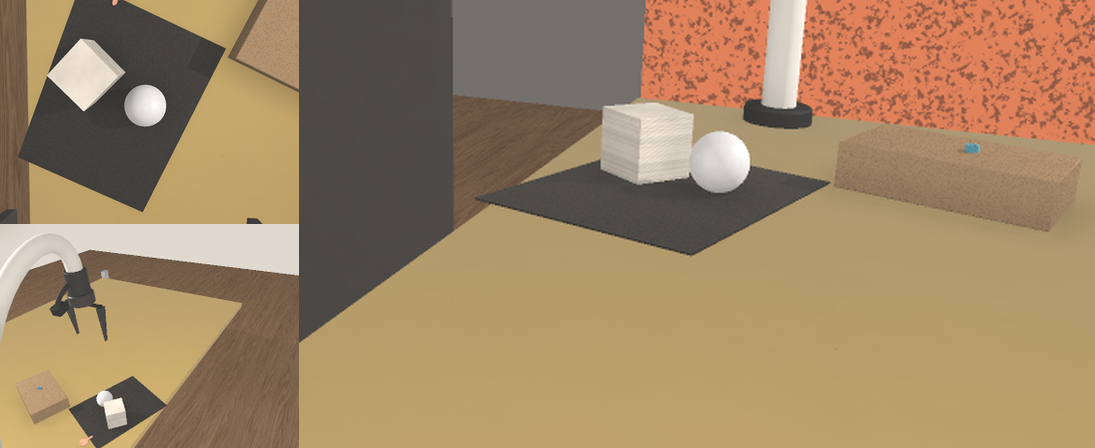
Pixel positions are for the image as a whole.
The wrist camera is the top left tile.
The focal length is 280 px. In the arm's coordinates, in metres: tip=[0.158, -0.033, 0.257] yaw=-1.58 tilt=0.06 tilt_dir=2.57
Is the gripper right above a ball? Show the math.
Ball: pixel (145, 105)
Where the gripper would land: (153, 113)
Offset right in the image ≈ -0.009 m
Offset up in the image ≈ 0.010 m
Image right, in the arm's axes = (cos(yaw), sin(yaw)) = (cos(-1.58), sin(-1.58)) = (-0.009, -1.000)
Image up, in the arm's axes = (-sin(yaw), cos(yaw)) = (1.000, -0.009)
Move = offset right × image right + offset up × image up = -0.009 × (-0.009, -1.000) + 0.010 × (1.000, -0.009) = (0.010, 0.009) m
Target = tip + move = (0.158, -0.033) + (0.010, 0.009) = (0.168, -0.024) m
Length of the move = √(0.010² + 0.009²) = 0.013 m
Lined up (within 0.02 m)? 0.013 < 0.02, so yes
